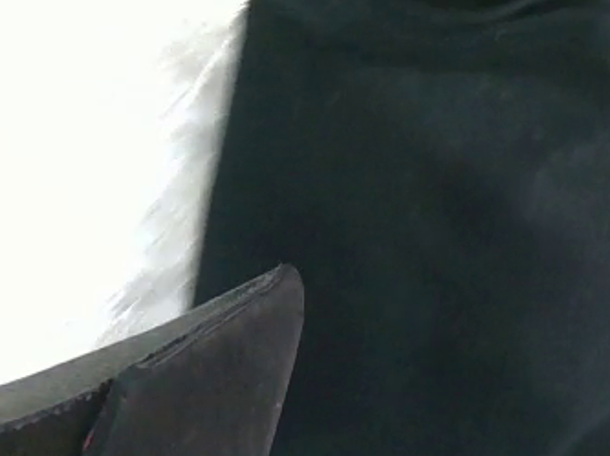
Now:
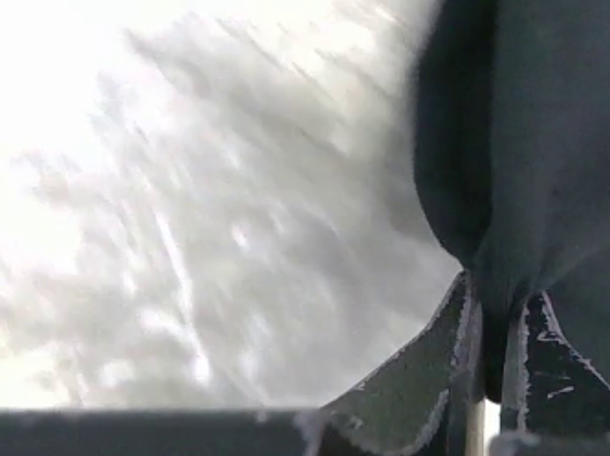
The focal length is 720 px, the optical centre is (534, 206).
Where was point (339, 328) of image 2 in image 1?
out of view
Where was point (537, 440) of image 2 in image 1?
on the gripper
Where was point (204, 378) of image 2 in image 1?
out of view
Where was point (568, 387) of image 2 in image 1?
on the gripper
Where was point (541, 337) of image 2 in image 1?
on the gripper
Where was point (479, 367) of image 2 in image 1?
on the gripper
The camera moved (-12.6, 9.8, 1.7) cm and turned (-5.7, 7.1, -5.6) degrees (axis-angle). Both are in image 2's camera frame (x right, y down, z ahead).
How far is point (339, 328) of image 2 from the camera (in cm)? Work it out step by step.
Match in image 1: out of view, so can't triangulate
Depth by eye ~ 19.9 cm
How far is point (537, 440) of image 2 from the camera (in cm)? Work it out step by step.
Match in image 1: it moves with the camera, so can't triangulate
Depth by eye ~ 3.3 cm
